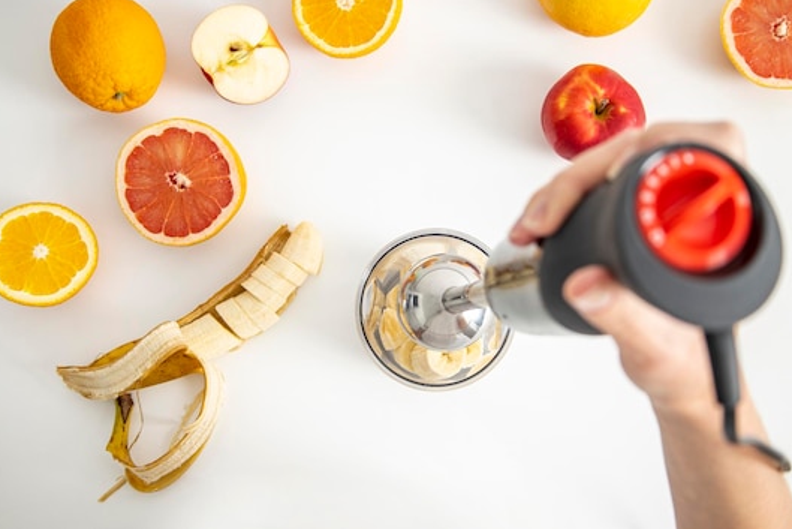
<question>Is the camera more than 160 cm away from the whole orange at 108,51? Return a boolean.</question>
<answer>false</answer>
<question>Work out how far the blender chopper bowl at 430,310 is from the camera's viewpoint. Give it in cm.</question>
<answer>75.1 cm</answer>
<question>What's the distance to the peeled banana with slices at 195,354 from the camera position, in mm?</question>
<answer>728 mm</answer>
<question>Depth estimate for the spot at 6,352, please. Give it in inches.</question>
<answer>30.1 in</answer>
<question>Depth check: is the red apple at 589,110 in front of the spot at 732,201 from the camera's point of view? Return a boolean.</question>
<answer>false</answer>
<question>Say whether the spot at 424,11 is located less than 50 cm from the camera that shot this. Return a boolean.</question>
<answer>false</answer>
